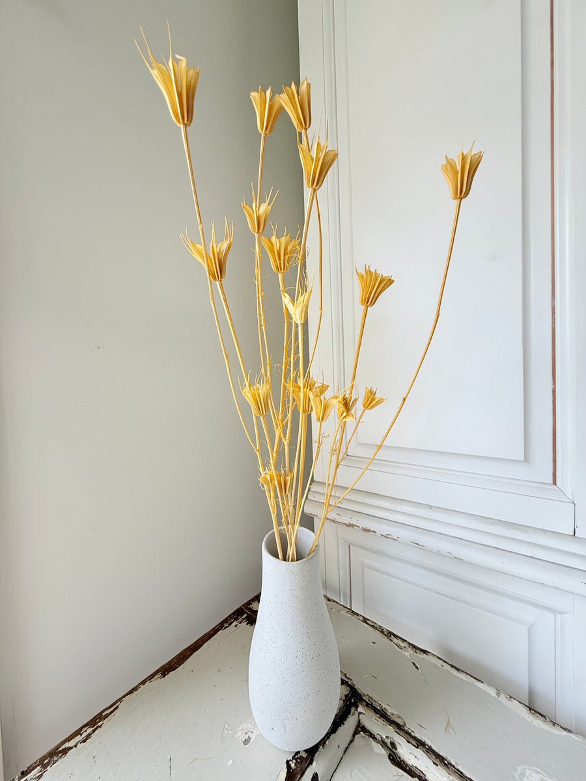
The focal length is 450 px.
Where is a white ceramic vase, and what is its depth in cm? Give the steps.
Pixel: (292, 651)
Edge pixels: (295, 750), (298, 530)
Span in pixels = √((298 − 295)² + (750 − 530)²) = 220 px
Physical span ≈ 20.9 cm
Distance = focal length × physical span ÷ span in pixels = 450 × 20.9 ÷ 220 = 42.8 cm
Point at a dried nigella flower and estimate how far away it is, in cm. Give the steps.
Pixel: (174, 82)
Edge pixels: (141, 27), (191, 123)
Span in pixels = √((191 − 141)² + (123 − 27)²) = 108 px
Physical span ≈ 8.1 cm
Distance = focal length × physical span ÷ span in pixels = 450 × 8.1 ÷ 108 = 33.8 cm
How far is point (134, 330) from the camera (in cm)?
56.4
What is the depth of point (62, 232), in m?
0.496
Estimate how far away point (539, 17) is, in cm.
45.9
